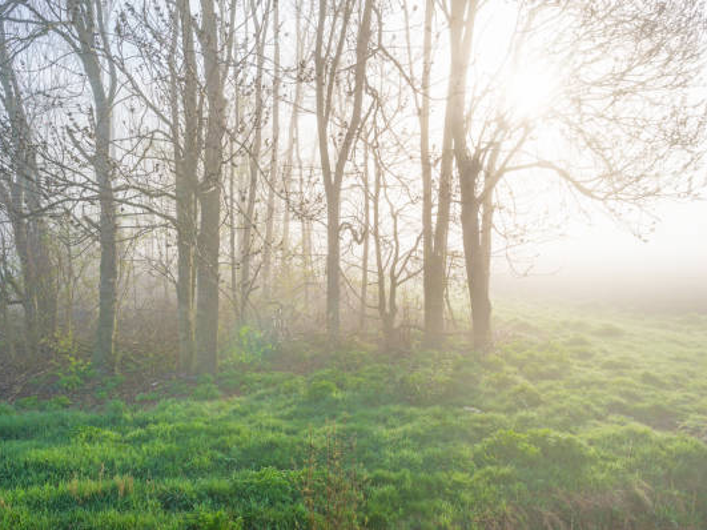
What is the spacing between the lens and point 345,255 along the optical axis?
38.2 feet

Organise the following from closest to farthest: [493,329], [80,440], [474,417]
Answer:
[80,440] < [474,417] < [493,329]

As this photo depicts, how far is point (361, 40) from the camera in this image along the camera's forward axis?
9.59m

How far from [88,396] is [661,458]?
993 cm

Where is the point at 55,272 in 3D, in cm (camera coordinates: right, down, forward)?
(-702, 17, 1048)

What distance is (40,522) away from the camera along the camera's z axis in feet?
12.6

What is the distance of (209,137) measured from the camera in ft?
28.6

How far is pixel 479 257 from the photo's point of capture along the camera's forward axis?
10987mm

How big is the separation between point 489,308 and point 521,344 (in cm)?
159

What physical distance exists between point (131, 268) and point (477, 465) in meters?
9.59

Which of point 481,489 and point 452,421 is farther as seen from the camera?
point 452,421

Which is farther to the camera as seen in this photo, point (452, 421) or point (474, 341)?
point (474, 341)

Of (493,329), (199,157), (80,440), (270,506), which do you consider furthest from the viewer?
(493,329)

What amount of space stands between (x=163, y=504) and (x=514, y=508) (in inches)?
148

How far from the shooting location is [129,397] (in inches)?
338

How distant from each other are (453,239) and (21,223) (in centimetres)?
1049

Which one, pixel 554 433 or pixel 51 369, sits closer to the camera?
pixel 554 433

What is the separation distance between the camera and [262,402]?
25.7 feet

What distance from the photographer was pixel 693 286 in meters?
24.9

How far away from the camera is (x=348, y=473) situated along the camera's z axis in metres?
5.14

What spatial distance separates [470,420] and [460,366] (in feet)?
8.94

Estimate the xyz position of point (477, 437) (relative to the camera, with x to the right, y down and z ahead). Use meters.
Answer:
(1.85, 2.57, 6.36)

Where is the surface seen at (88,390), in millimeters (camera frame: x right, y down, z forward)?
(-5349, 2549, 8955)
